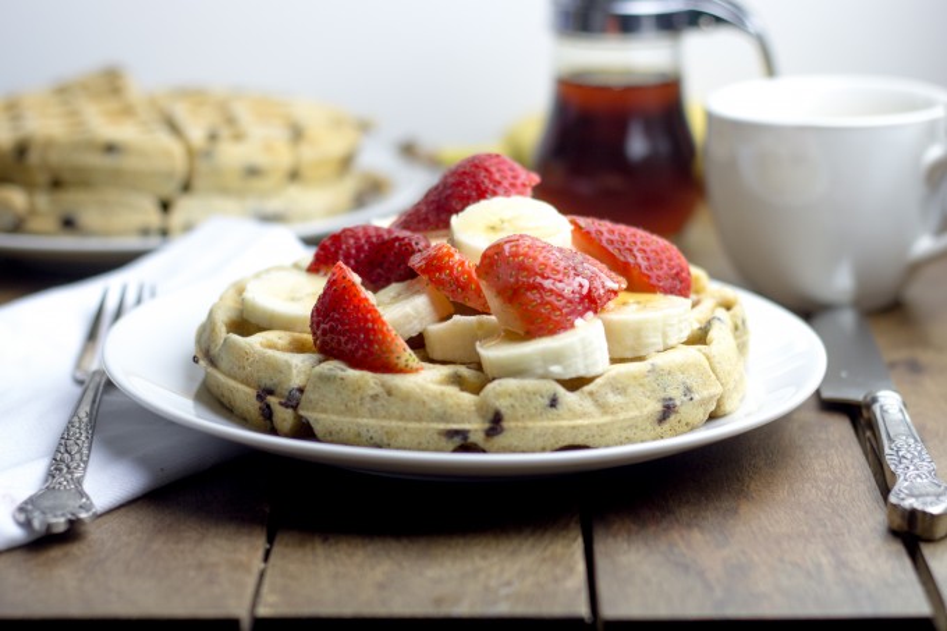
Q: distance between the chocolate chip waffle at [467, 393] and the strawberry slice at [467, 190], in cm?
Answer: Best guess: 10.4 centimeters.
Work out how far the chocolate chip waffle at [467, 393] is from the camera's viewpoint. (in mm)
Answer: I'd say 569 millimeters.
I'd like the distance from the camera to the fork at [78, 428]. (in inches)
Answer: It's about 24.2 inches away.
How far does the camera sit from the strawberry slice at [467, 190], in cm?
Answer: I'd say 65.2 centimeters.
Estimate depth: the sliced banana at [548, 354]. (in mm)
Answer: 570 millimeters or so.
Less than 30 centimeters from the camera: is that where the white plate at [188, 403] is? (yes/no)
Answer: no
